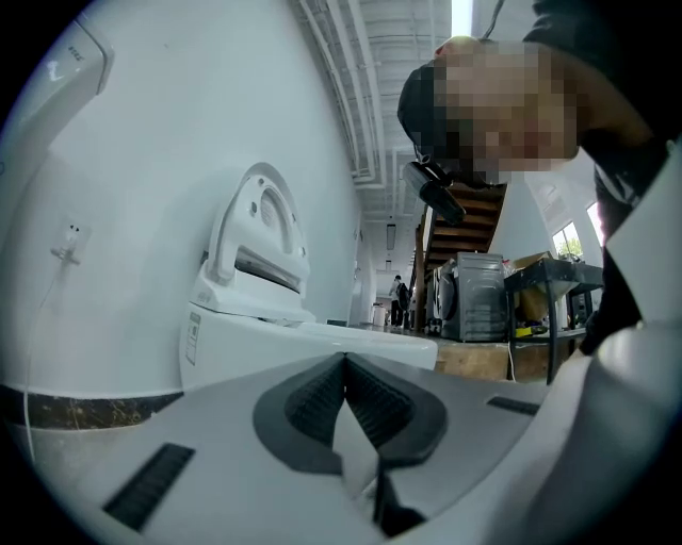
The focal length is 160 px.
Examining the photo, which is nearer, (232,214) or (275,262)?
(232,214)

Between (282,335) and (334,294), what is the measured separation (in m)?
1.56

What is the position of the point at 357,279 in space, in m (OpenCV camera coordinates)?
(0.331, 0.096, 3.061)

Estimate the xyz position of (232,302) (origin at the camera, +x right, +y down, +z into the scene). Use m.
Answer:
(-0.213, 0.056, 0.283)

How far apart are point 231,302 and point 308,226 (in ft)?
3.20

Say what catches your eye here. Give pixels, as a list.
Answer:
- white wall (129, 161)

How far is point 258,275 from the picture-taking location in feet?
1.32

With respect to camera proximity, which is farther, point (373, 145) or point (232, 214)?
point (373, 145)

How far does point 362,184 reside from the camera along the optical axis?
2464 millimetres

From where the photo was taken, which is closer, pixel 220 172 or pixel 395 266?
pixel 220 172

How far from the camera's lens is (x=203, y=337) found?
0.776ft

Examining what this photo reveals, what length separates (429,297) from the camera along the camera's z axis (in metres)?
2.34

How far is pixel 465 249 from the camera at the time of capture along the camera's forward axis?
2.64m

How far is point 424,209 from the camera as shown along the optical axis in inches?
113.56

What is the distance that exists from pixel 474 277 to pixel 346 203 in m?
1.78

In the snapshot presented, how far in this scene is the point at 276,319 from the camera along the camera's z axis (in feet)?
1.33

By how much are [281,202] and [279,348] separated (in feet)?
2.10

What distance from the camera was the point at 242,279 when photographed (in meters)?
0.35
